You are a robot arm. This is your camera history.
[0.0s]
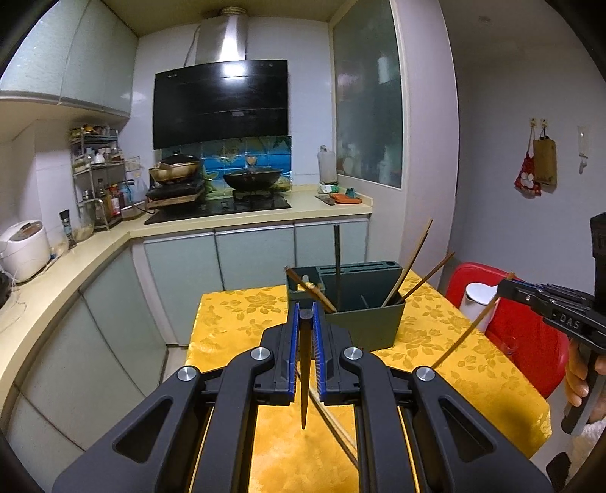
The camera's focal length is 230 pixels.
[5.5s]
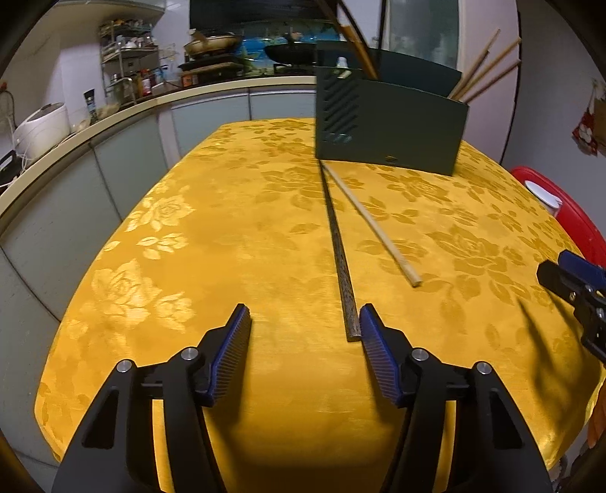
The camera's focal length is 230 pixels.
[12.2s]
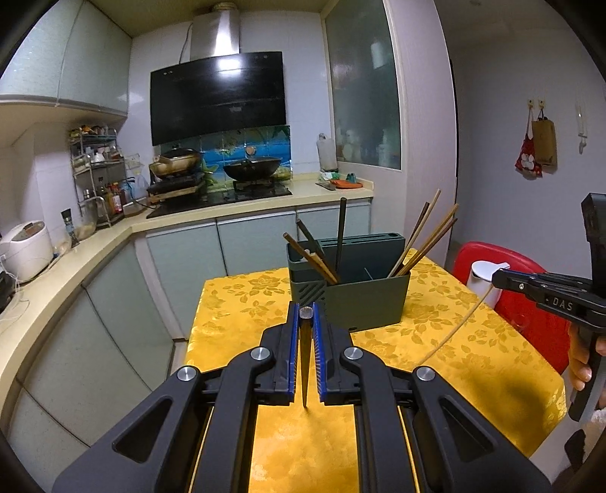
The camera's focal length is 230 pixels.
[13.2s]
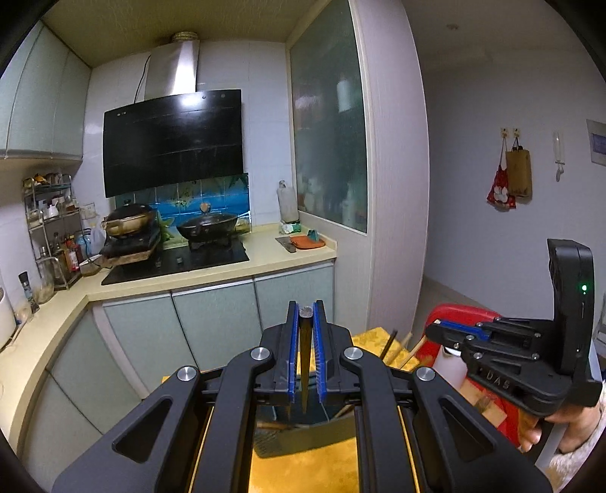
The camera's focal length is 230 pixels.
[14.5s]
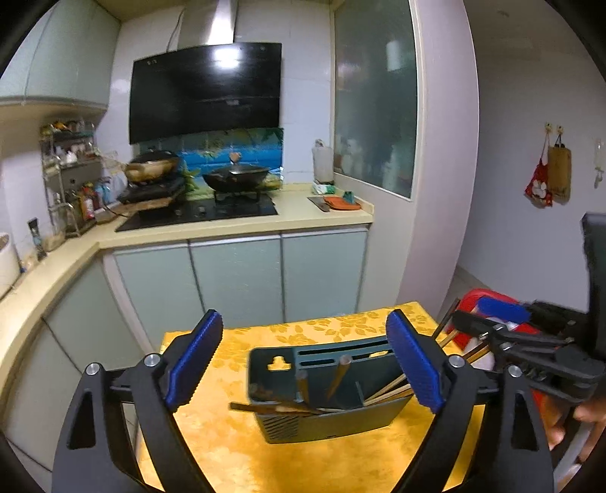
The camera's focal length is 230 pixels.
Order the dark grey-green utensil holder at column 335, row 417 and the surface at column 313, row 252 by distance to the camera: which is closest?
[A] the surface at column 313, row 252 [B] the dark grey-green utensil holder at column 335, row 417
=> [B]
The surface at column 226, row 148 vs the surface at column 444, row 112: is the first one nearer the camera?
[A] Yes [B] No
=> [B]
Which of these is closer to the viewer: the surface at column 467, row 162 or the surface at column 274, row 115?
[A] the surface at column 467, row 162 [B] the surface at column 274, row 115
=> [A]
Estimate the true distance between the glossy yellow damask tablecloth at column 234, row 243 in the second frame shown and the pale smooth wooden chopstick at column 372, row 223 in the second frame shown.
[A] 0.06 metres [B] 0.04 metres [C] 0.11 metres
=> [C]
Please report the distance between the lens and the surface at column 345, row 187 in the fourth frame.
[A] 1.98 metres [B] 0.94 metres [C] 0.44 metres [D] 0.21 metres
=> [B]
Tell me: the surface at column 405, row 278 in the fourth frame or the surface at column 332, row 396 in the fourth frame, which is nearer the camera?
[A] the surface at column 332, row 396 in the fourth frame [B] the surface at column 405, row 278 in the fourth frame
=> [A]
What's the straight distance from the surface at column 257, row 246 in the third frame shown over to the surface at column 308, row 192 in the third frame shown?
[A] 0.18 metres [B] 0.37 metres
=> [B]
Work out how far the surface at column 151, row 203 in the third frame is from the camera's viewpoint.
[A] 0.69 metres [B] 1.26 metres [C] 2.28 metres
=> [B]
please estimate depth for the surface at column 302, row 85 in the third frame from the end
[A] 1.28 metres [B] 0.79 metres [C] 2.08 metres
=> [A]
